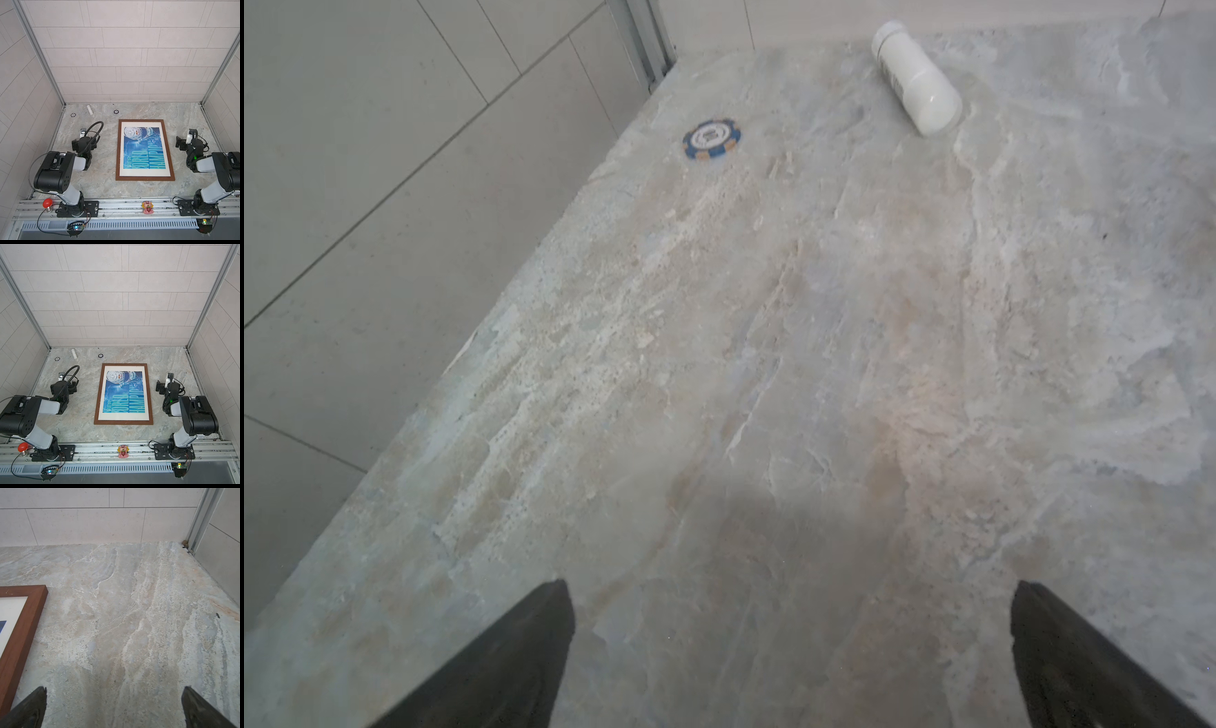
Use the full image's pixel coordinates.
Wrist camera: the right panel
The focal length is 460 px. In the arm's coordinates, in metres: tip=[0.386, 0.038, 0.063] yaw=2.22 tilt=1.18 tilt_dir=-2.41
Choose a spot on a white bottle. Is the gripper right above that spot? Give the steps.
White bottle: at (915, 78)
Where the gripper would land: (820, 646)
Offset right in the image ≈ 0.071 m
Offset up in the image ≈ 0.247 m
Image right, in the arm's axes = (cos(yaw), sin(yaw)) = (cos(2.22), sin(2.22)) = (-0.605, 0.797)
Image up, in the arm's axes = (-sin(yaw), cos(yaw)) = (-0.797, -0.605)
Move = offset right · image right + offset up · image up = 0.071 · (-0.605, 0.797) + 0.247 · (-0.797, -0.605) = (-0.240, -0.093) m
New position = tip + move = (0.386, 0.038) + (-0.240, -0.093) = (0.146, -0.055) m
Length of the move = √((-0.240)² + (-0.093)²) = 0.257 m
Lined up (within 0.02 m)? 0.257 ≥ 0.02, so no
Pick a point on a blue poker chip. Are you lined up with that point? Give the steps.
Blue poker chip: at (712, 139)
Where the gripper would land: (820, 646)
Offset right in the image ≈ -0.059 m
Offset up in the image ≈ 0.272 m
Image right, in the arm's axes = (cos(yaw), sin(yaw)) = (cos(2.22), sin(2.22)) = (-0.605, 0.797)
Image up, in the arm's axes = (-sin(yaw), cos(yaw)) = (-0.797, -0.605)
Move = offset right · image right + offset up · image up = -0.059 · (-0.605, 0.797) + 0.272 · (-0.797, -0.605) = (-0.181, -0.212) m
New position = tip + move = (0.386, 0.038) + (-0.181, -0.212) = (0.205, -0.174) m
Length of the move = √((-0.181)² + (-0.212)²) = 0.279 m
Lined up (within 0.02 m)? 0.279 ≥ 0.02, so no
